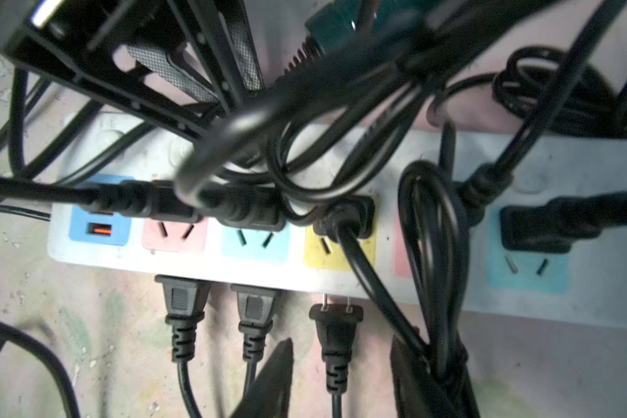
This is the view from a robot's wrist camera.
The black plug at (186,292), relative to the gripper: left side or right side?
The black plug at (186,292)? left.
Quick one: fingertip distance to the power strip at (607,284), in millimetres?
123 mm away.
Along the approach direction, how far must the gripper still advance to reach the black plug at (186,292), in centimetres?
The black plug at (186,292): 3.2 cm.
